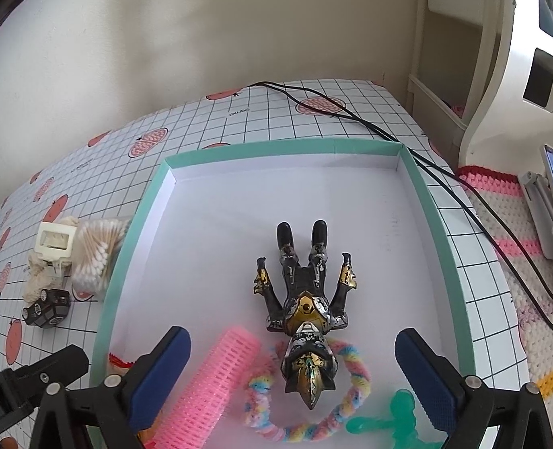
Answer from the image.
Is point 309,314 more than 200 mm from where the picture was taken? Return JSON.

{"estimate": false}

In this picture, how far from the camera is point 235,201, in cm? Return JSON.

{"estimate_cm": 21.3}

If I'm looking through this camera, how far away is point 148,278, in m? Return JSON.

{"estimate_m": 0.179}

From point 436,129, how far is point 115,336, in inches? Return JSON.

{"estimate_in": 19.5}

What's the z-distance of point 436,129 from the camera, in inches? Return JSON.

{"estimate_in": 13.1}

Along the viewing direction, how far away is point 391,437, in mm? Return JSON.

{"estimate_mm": 89}

